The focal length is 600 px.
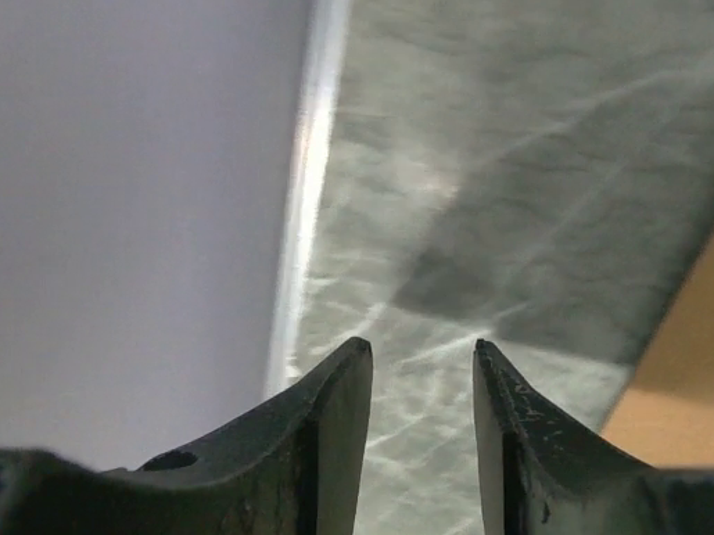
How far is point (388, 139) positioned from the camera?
144 millimetres

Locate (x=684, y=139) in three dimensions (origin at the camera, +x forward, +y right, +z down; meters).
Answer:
(0.115, 0.067, -0.027)

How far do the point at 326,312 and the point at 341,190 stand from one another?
39 mm

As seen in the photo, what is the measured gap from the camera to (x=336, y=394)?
104mm

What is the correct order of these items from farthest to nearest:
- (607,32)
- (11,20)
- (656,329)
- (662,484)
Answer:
(11,20), (656,329), (607,32), (662,484)

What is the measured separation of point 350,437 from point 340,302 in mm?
62

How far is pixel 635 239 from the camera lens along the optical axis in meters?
0.128

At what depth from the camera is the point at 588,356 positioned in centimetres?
14.6

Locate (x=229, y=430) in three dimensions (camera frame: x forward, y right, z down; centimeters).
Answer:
(9.2, -1.8, 2.4)

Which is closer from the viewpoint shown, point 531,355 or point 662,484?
point 662,484

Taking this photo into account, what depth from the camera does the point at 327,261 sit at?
168 mm

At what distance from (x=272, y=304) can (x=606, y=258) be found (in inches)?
4.00

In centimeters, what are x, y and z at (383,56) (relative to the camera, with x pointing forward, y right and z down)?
(13.6, 0.6, -4.7)

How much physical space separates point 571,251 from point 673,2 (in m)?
0.056

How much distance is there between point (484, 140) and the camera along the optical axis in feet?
0.440

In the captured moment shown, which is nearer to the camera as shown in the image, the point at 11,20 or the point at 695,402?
the point at 695,402

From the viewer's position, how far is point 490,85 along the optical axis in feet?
0.420

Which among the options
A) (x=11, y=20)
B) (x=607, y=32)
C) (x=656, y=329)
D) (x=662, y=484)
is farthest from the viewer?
(x=11, y=20)

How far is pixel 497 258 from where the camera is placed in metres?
0.145

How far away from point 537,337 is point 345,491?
6.6 centimetres

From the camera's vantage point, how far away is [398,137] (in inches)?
5.61

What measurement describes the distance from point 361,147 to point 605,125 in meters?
0.058

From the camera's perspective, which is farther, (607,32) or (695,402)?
(695,402)
